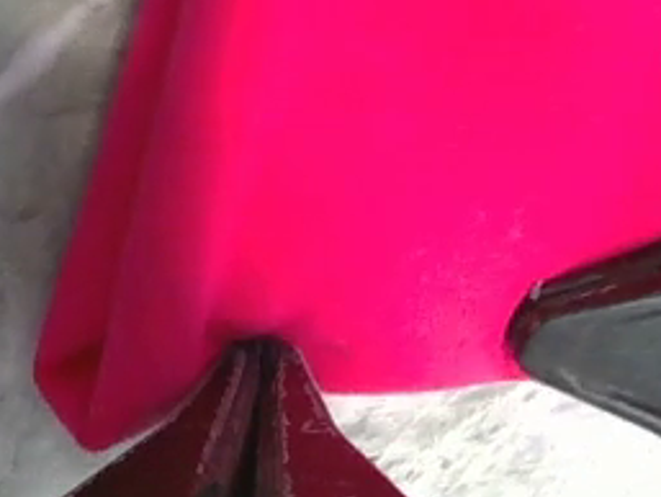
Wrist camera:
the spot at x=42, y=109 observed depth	11.4cm
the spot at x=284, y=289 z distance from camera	14.1cm
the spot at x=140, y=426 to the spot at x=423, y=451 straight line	7.5cm
